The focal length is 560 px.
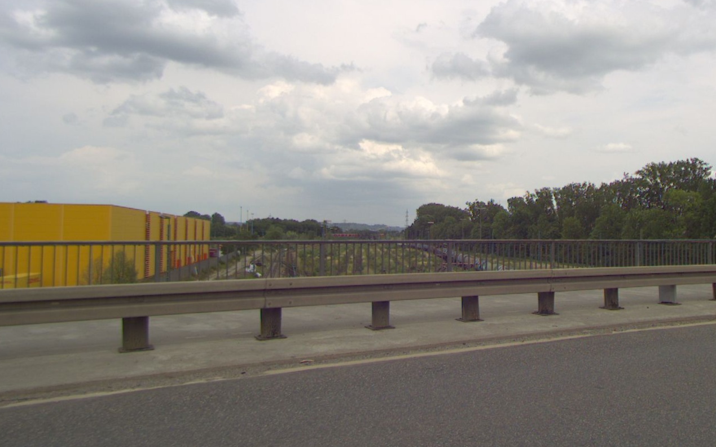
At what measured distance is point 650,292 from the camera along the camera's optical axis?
9.51 meters

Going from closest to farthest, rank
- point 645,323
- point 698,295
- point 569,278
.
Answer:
point 645,323, point 569,278, point 698,295

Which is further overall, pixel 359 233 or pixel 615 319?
pixel 359 233

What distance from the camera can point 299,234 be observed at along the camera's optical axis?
9245 millimetres

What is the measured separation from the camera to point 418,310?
762cm

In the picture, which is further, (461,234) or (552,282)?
(461,234)

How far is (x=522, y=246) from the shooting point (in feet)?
36.1

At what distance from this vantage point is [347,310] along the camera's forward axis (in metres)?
7.72

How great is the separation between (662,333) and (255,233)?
6079mm

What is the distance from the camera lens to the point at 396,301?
27.6ft

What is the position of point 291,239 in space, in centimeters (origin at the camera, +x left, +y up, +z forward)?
(105, -26, 924)

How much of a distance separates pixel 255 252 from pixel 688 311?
6.65 m

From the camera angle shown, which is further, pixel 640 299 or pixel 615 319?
pixel 640 299

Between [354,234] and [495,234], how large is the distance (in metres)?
2.95

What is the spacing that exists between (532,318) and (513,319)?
0.27 m

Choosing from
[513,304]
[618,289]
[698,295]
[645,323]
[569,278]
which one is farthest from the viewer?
[618,289]

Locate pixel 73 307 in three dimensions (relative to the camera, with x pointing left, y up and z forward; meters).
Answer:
(2.50, -0.71, 5.32)

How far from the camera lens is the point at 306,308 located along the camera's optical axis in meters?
7.95

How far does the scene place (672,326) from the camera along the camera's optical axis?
6830mm

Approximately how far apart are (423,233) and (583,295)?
3.01 m

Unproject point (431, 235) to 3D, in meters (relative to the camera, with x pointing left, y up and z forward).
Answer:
(-1.35, -0.21, 10.14)

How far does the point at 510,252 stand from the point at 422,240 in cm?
204

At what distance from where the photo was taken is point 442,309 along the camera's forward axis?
7619 mm
